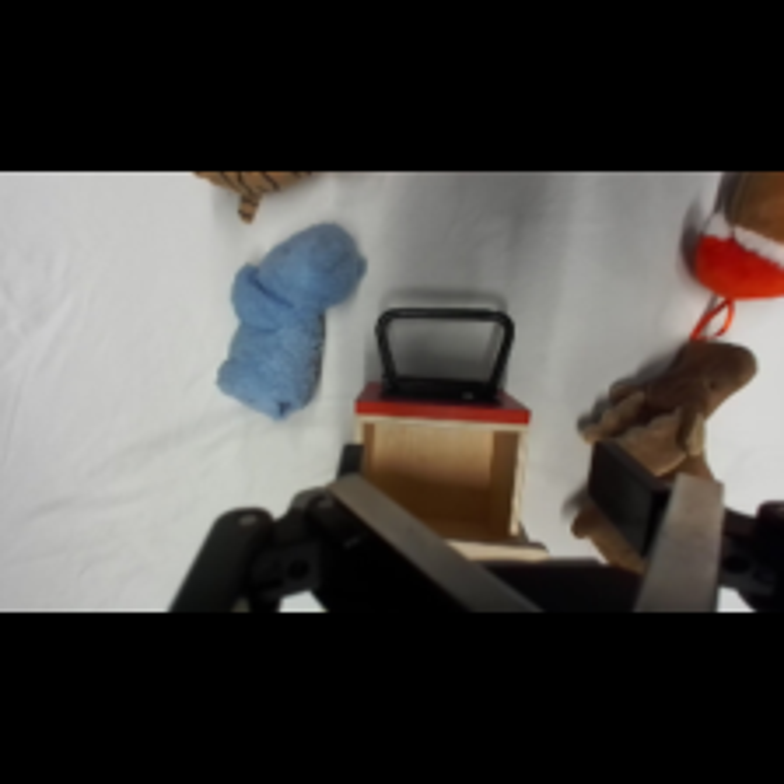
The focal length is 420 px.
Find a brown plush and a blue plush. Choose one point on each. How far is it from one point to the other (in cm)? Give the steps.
Brown plush: pixel (659, 421), depth ~ 31.7 cm
Blue plush: pixel (274, 365), depth ~ 30.2 cm
Gap in the image plane ~ 28.7 cm
Depth gap = 31.7 - 30.2 = 1.5 cm
Total distance = sqrt(gap in the image plane**2 + depth gap**2) = sqrt(28.7**2 + 1.5**2) = 28.7 cm
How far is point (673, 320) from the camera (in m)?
0.35
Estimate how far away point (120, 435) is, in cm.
39.5
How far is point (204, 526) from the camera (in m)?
0.42
